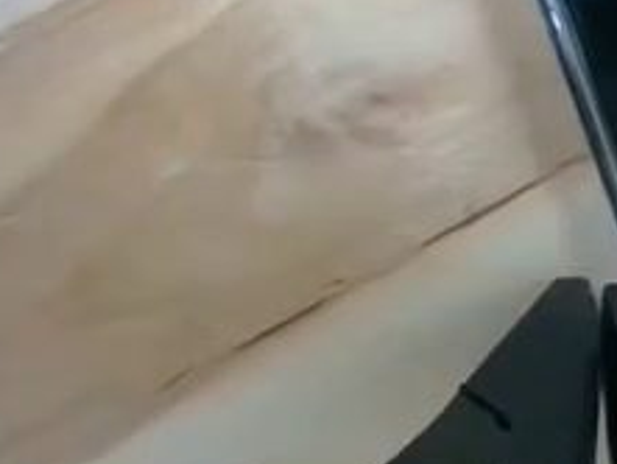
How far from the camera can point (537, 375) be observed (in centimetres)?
7.7

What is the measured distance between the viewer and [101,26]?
86 mm

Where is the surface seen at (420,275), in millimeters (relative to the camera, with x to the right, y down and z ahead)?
(12, 5, 97)

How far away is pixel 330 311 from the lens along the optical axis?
9.5cm

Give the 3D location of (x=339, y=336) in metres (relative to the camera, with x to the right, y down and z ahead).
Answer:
(0.004, 0.011, 0.096)

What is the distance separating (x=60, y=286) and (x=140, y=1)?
1.07 inches

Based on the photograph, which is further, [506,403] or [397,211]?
[397,211]

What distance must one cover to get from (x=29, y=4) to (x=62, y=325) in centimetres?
2.9

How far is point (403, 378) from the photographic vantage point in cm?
9.9

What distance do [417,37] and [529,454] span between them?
46 millimetres

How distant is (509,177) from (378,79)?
19mm

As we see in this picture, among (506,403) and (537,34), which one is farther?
(537,34)

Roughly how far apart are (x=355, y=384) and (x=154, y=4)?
0.043 m

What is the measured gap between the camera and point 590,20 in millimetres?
98

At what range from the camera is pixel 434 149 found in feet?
0.309

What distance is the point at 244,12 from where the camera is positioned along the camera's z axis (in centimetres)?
8.7

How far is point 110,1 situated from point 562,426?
0.054m

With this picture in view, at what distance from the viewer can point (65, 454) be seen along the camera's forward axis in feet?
0.308

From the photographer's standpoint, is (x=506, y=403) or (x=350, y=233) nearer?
(x=506, y=403)

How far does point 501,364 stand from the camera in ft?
0.263

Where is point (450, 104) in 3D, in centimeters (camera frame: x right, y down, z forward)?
(1.5, -1.3, 9.4)
